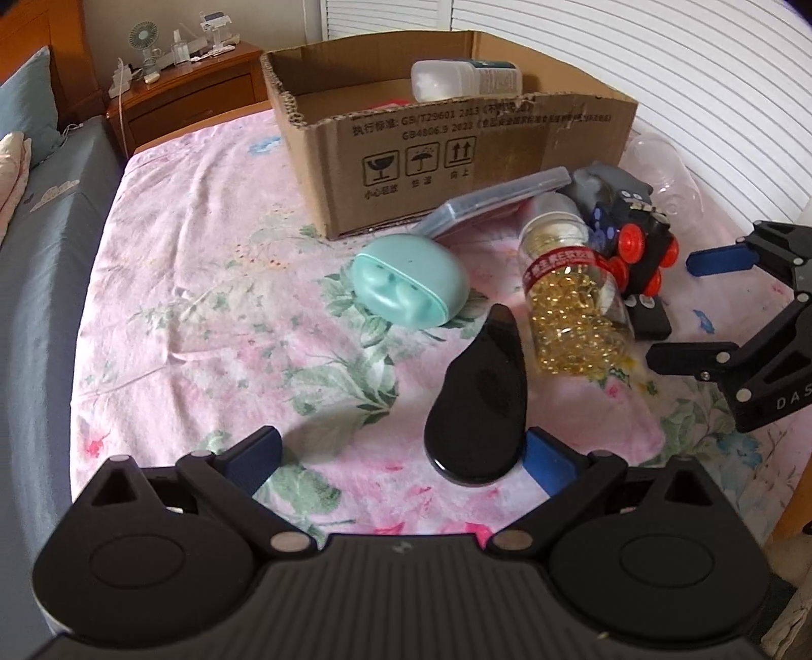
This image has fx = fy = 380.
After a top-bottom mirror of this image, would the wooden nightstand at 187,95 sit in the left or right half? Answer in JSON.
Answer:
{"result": "left"}
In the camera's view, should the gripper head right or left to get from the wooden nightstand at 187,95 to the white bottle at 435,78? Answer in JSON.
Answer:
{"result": "right"}
